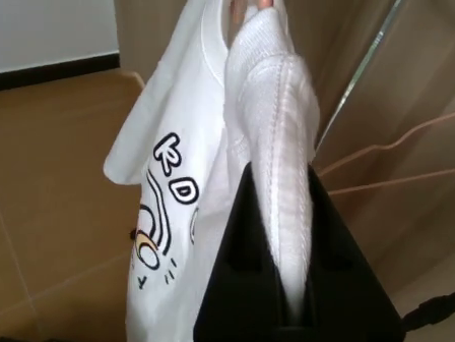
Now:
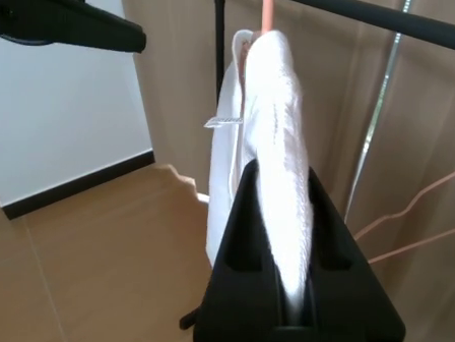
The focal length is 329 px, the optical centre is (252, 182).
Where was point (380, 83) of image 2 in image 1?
[385, 15]
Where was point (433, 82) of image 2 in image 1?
[440, 23]
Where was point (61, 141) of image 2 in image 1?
[10, 21]
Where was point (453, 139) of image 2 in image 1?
[442, 89]
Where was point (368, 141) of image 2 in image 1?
[356, 78]
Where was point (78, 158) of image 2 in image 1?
[30, 45]
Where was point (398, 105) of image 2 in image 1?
[397, 43]
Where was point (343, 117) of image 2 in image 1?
[337, 47]
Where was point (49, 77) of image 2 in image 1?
out of view
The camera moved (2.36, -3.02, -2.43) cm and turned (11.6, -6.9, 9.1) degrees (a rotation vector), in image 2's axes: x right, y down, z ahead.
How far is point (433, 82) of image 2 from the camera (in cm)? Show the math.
Match in image 1: (440, 23)
Lens distortion: small
Without the rotation = (440, 23) rotated by (-11.6, 6.9, -9.1) degrees = (455, 61)
Shift in x = 455 − 433 = 22 px
Pixels from centre = 455 − 252 = 203 px
Depth = (focal length × move right − pixels from centre × move ahead) / shift = (329 × 2.36 − 203 × (-2.43)) / 22 = (776.44 − (-493.29)) / 22 = 1269.73 / 22 = 57.7 cm
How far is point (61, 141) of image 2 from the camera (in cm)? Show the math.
Match in image 1: (10, 21)
Lens distortion: too large to triangulate
Estimated depth ≈ 177.9 cm
